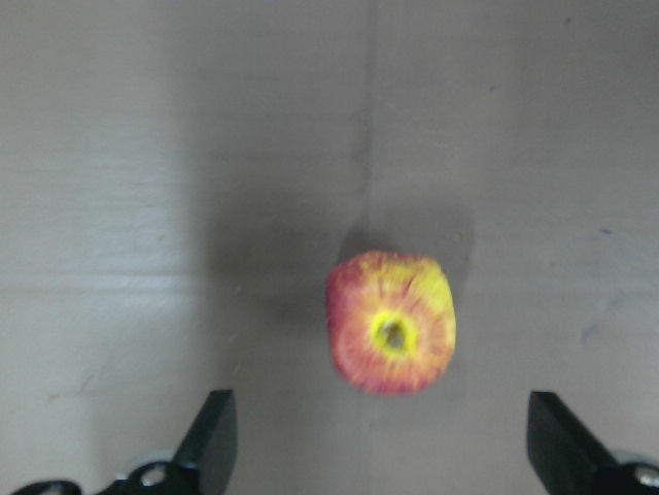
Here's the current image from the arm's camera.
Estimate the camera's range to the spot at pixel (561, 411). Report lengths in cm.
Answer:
approx. 12.3 cm
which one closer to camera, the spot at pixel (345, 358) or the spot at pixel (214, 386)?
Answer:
the spot at pixel (345, 358)
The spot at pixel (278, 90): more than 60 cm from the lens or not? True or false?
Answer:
false
